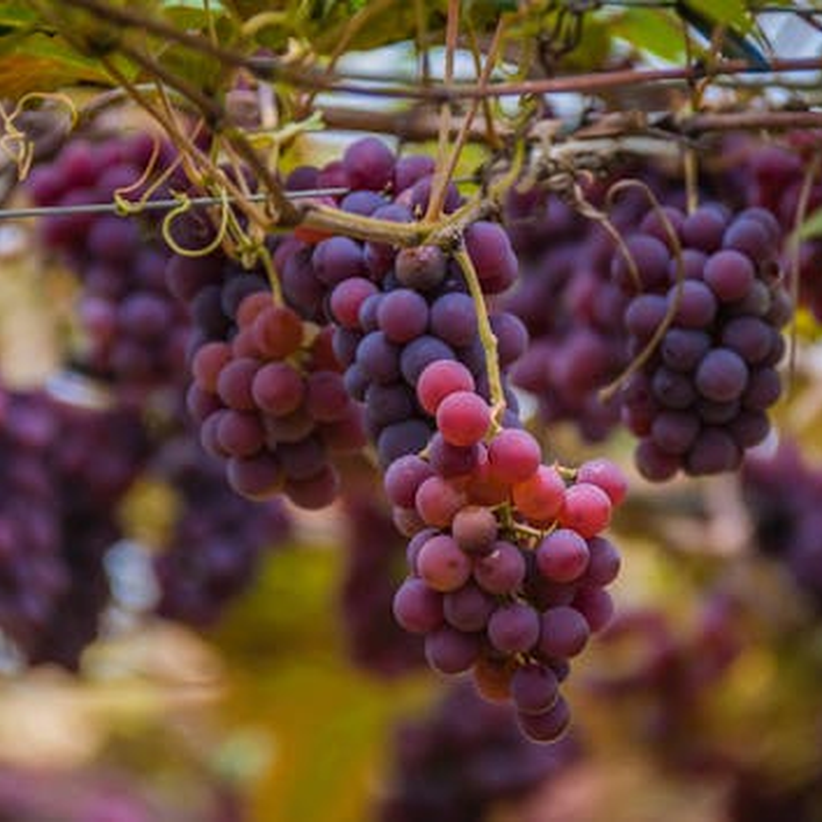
**Question:** What length does the grape stem at <484, 328> have?
[A] 0.015 metres
[B] 0.033 metres
[C] 0.007 metres
[D] 0.072 metres
**Answer:** D

**Question:** Find the true width of the grape stem at <484, 328>.
**Answer:** 0.004 metres

**Question:** Let's figure out how wide the hanging grape bunch at <502, 553> is.
[A] 0.089 metres
[B] 0.051 metres
[C] 0.029 metres
[D] 0.016 metres
**Answer:** A

**Question:** Give an estimate of the overall length of the hanging grape bunch at <502, 553>.
[A] 0.014 metres
[B] 0.143 metres
[C] 0.030 metres
[D] 0.065 metres
**Answer:** B

